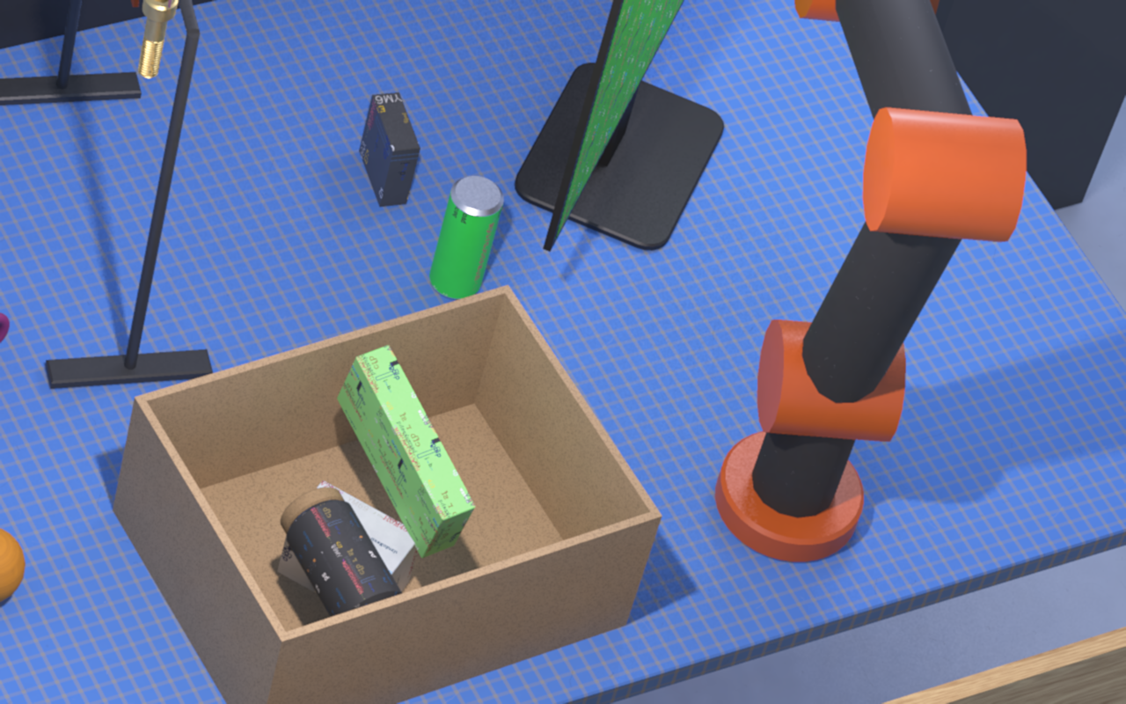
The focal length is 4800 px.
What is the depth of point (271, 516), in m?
4.578
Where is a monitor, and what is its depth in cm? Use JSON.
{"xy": [621, 139], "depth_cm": 497.5}
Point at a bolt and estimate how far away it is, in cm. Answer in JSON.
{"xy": [154, 34], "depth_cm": 442.2}
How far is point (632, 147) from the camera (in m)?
4.974
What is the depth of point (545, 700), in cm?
450.2
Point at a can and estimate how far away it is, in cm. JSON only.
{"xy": [466, 237], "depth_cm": 473.0}
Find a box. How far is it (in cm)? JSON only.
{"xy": [405, 451], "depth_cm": 443.6}
